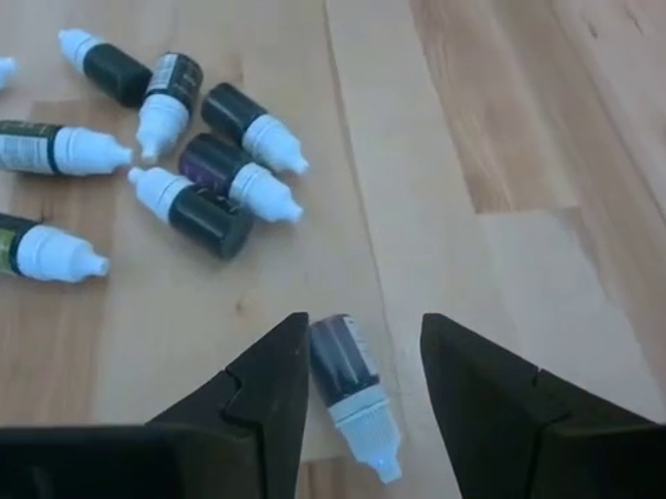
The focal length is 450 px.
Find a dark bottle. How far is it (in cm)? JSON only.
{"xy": [110, 68], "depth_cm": 17.8}
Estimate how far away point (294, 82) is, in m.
0.20
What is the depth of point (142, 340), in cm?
14.7
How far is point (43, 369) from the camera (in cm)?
14.1
